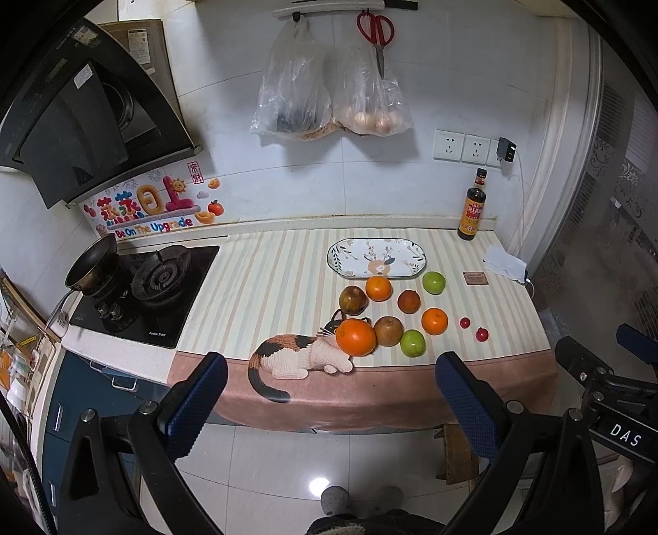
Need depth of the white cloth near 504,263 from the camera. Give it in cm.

63.1 centimetres

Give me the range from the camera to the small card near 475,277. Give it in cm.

62.8 centimetres

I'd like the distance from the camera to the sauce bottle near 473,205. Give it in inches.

25.2 inches

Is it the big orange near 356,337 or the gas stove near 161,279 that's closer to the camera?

the big orange

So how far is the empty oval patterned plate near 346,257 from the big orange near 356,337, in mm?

289 millimetres

